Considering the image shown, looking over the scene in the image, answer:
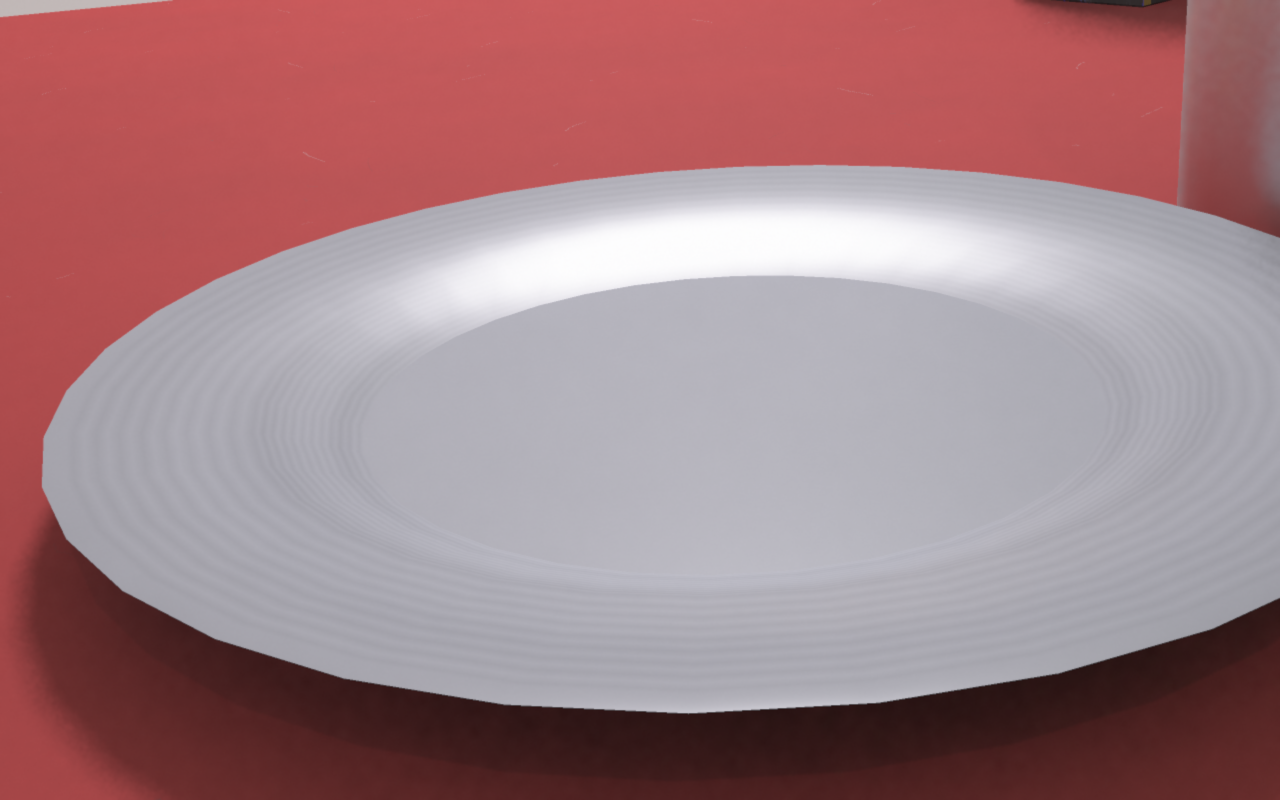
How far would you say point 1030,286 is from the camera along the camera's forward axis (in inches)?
10.06

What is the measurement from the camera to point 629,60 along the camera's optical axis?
20.65 inches

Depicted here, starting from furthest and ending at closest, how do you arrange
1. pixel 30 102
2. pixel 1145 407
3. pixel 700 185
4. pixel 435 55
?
pixel 435 55
pixel 30 102
pixel 700 185
pixel 1145 407

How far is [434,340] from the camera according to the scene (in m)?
0.257

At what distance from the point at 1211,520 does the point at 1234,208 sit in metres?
0.126

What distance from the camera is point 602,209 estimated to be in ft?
0.985

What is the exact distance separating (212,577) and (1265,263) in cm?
17.3

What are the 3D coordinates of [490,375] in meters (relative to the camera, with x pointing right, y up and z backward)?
(-0.025, 0.004, -0.241)

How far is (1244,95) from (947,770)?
0.167 meters

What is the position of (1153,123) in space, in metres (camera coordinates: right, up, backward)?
(0.136, 0.073, -0.387)

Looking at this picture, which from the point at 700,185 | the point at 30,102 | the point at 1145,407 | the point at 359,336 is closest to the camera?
the point at 1145,407

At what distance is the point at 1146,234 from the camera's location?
0.259m

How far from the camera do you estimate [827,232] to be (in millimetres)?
286

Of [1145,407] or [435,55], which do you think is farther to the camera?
[435,55]

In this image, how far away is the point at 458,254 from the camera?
28.2 cm

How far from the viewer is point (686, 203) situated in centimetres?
30.1

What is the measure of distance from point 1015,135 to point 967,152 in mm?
21

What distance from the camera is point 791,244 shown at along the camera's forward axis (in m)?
0.285

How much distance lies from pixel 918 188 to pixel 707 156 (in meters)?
0.101

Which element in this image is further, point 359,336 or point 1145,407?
point 359,336

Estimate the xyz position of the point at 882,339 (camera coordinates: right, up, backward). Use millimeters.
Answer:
(41, 10, -245)
